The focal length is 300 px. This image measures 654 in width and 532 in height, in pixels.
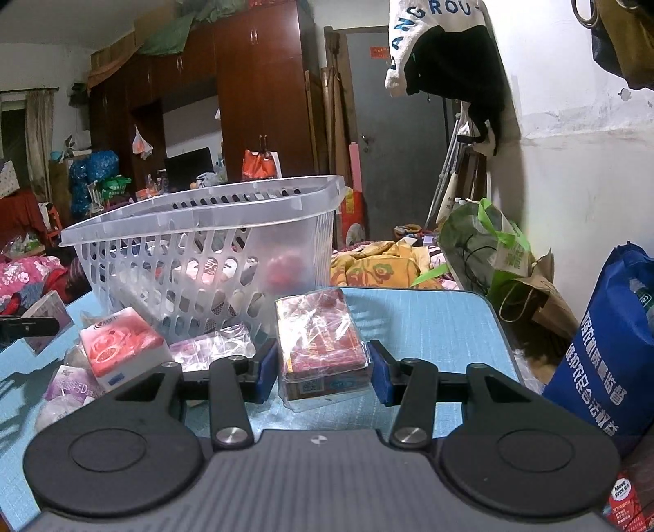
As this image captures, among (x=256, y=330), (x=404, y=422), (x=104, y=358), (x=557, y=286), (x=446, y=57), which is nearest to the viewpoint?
(x=404, y=422)

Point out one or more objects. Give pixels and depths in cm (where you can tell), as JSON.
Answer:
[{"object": "red packet", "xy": [321, 348], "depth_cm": 12.3}, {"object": "purple pack", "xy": [72, 385]}, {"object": "blue bag", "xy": [609, 352]}]

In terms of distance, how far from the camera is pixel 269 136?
2280 millimetres

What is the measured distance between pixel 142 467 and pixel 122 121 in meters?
3.651

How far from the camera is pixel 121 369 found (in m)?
0.151

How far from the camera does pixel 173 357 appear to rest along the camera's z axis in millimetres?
191

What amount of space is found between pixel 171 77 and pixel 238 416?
321.2 centimetres

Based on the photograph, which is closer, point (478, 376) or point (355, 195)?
point (478, 376)

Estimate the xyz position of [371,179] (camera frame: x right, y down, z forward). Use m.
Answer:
(0.405, -0.826, 2.563)

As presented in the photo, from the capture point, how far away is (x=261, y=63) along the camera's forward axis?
80.29 inches

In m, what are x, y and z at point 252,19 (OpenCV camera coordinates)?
(-0.623, -2.176, 1.874)

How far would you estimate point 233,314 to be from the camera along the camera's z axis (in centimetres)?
23.7

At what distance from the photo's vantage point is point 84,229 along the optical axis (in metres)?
0.218

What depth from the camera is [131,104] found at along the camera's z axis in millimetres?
2368

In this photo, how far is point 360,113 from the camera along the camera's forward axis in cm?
235.7

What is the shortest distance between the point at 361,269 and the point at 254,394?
857 mm

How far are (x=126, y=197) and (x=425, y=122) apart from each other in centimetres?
302.0

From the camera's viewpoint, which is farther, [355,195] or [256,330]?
[355,195]
